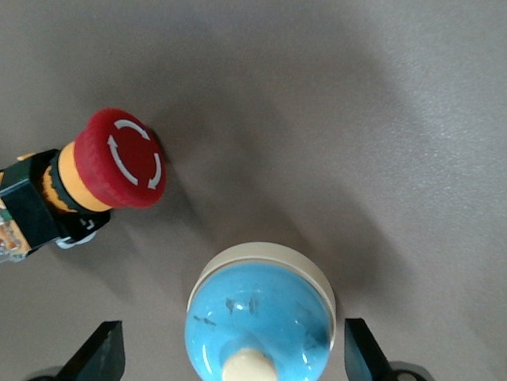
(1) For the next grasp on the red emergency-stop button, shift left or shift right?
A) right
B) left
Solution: B) left
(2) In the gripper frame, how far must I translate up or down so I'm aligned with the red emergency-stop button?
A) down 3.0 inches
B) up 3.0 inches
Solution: B) up 3.0 inches
